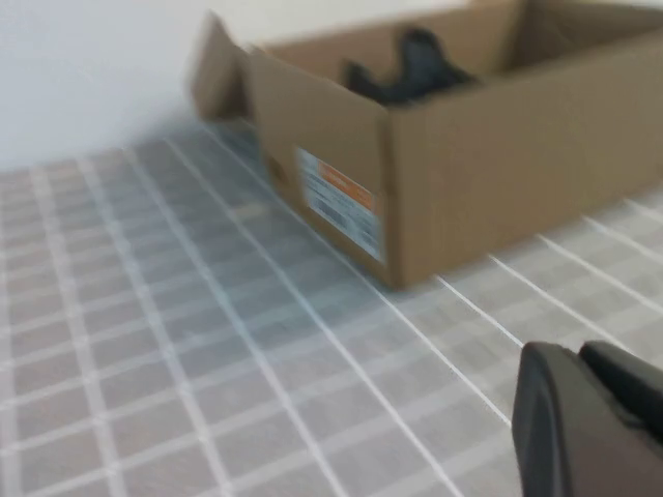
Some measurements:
Input: camera to the point at (536, 410) distance pls
No need to be exact.
Output: 3 inches
Input: Please give distance of the point at (490, 409) from the point at (106, 459). No need to be exact.
Output: 8 inches
Input: Need to know the nearer one: the point at (546, 70) or the point at (106, 459).
Output: the point at (106, 459)
Input: At what distance from the camera does the point at (63, 338) appear? No need to be exact.
Output: 17 inches
Input: How far into the scene is the point at (246, 27), counting from the camera? No need to be exact.
Output: 29 inches
Input: What's the range from the camera to the point at (490, 409)? No need to be exact.
Output: 13 inches
Input: Taking depth into account, what's the distance between the point at (63, 338) and the point at (536, 410)? No need to be exact.
Output: 16 inches
